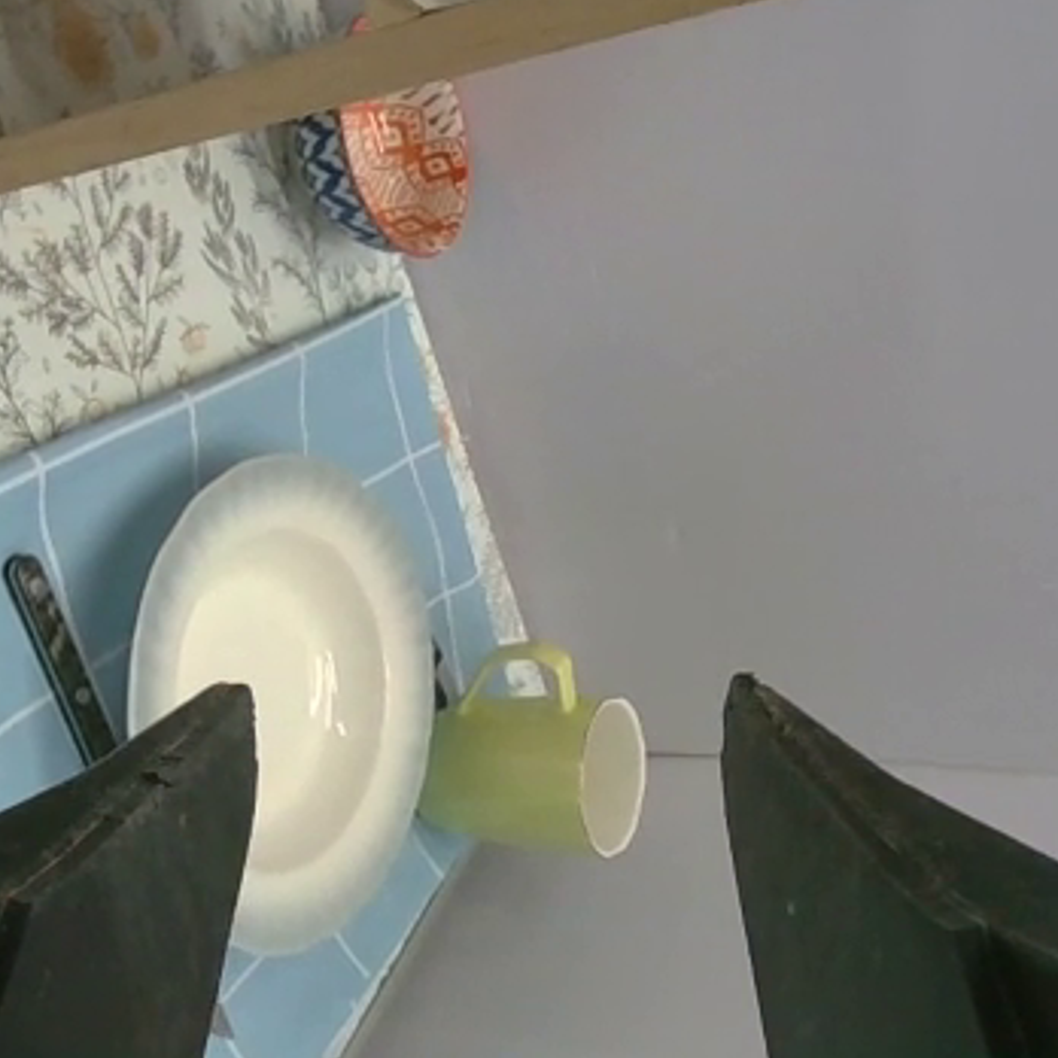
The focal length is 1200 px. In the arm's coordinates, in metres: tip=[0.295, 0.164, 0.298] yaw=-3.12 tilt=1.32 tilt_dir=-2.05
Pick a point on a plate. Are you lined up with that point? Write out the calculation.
Plate: at (287, 588)
Spot straight below the gripper: left of the picture
Gap right in the picture ≈ 0.296 m
Gap up in the picture ≈ 0.062 m
Picture right, in the arm's axes = (cos(yaw), sin(yaw)) = (cos(-3.12), sin(-3.12)) = (-1.000, -0.022)
Picture up, in the arm's axes = (-sin(yaw), cos(yaw)) = (0.022, -1.000)
Move = gap right × picture right + gap up × picture up = 0.296 × (-1.000, -0.022) + 0.062 × (0.022, -1.000) = (-0.295, -0.069) m
Target = tip + move = (0.295, 0.164) + (-0.295, -0.069) = (0.000, 0.095) m
Length of the move = √((-0.295)² + (-0.069)²) = 0.303 m
Lined up (within 0.02 m)? 0.303 ≥ 0.02, so no
